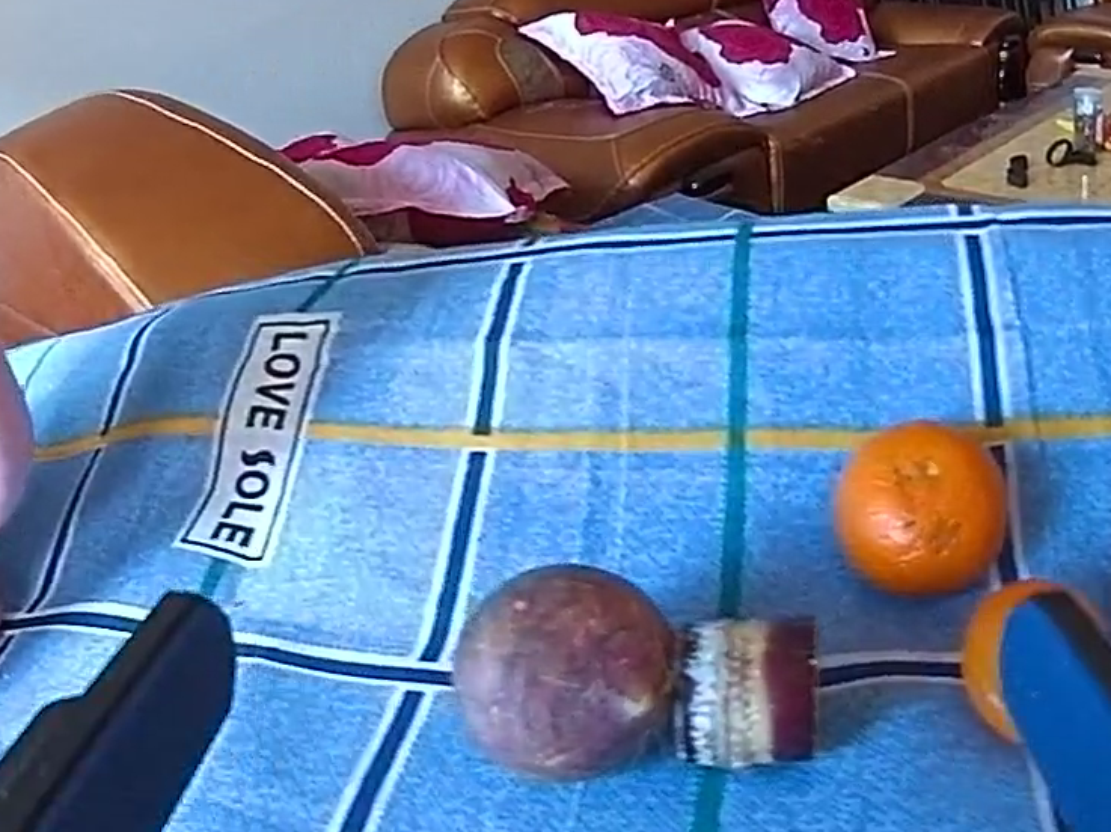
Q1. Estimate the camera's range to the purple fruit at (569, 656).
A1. 179 millimetres

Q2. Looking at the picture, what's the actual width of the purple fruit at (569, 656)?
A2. 47 millimetres

